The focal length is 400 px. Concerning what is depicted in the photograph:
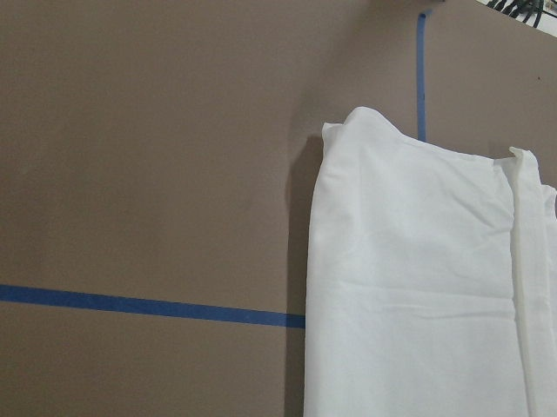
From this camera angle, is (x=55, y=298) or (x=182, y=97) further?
(x=182, y=97)

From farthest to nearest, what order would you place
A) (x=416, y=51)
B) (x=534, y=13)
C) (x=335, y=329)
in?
(x=534, y=13)
(x=416, y=51)
(x=335, y=329)

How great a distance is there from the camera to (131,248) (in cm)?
28.4

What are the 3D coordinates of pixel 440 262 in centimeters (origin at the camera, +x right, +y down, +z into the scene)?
(14.9, 4.8, 37.2)

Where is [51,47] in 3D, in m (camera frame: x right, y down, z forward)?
(-0.168, -0.121, 0.298)

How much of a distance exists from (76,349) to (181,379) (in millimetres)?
70

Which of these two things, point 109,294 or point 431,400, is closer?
point 109,294

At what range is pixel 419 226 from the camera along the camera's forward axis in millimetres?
370

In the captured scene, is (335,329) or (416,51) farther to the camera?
(416,51)

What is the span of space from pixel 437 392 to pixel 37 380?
0.30m

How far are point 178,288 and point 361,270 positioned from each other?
146 mm

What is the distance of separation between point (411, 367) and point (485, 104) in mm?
300

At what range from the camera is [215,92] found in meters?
0.34

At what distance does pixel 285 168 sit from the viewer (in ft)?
1.12

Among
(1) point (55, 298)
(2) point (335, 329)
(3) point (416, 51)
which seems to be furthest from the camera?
(3) point (416, 51)

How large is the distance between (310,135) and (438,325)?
7.95 inches

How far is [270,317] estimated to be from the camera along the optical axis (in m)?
0.31

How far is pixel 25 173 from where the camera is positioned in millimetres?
272

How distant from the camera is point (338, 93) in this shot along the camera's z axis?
1.256ft

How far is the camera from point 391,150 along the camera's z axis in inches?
14.52

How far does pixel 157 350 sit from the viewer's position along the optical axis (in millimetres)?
273

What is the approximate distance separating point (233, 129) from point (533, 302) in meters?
0.34

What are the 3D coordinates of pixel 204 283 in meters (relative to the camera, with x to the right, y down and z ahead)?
(-0.054, 0.053, 0.296)
